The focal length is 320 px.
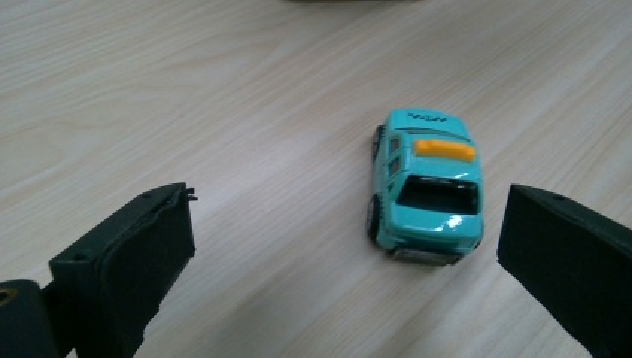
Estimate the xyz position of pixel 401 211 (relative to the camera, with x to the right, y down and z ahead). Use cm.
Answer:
(3.1, 1.1, 11.6)

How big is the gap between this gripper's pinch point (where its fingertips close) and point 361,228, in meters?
0.03

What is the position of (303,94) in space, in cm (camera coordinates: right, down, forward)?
(-0.7, -4.5, 17.3)

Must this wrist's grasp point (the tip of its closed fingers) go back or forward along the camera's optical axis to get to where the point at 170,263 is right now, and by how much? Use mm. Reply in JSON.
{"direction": "back", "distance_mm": 36}

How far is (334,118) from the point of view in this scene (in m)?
0.17

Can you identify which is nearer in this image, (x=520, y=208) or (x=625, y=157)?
(x=520, y=208)

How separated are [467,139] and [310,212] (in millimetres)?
70

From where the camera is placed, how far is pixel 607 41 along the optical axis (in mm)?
206

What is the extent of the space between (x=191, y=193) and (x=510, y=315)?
0.14 meters

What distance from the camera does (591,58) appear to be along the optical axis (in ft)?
0.65

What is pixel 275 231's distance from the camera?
13.4cm

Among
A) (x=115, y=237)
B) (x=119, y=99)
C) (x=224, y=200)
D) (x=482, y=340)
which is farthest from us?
(x=119, y=99)

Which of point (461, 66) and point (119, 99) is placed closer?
point (119, 99)

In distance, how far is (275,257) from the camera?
12.9 cm

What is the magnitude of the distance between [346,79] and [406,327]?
127 mm

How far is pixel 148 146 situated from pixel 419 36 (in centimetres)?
16.9

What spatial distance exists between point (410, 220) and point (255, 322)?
0.07 metres

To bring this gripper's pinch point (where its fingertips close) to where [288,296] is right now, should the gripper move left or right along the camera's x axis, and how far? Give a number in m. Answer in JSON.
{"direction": "left", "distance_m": 0.020}

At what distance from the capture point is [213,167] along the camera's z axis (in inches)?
5.85

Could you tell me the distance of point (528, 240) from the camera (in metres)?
0.08

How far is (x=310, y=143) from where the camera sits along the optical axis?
0.516ft

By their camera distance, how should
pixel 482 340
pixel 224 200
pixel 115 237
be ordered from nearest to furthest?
pixel 115 237, pixel 482 340, pixel 224 200

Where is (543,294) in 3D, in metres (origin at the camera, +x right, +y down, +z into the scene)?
(0.053, 0.027, 0.075)

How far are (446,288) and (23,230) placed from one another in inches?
6.70

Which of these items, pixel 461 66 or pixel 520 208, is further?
pixel 461 66

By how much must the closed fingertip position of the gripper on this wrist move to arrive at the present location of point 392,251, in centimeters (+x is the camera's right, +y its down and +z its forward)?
(2.0, 2.0, 1.2)

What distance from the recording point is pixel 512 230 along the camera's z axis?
0.276ft
